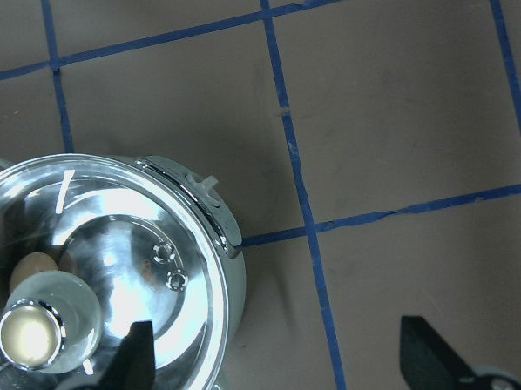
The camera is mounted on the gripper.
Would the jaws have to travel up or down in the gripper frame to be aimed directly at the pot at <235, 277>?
Down.
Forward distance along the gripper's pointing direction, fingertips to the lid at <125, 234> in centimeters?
Approximately 23.7 centimetres.
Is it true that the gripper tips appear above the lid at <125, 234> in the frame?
Nope.
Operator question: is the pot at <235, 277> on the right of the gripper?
Nope.
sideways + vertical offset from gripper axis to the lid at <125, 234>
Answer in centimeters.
Left 13.0 centimetres / down 2.1 centimetres.
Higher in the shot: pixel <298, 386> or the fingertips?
The fingertips.
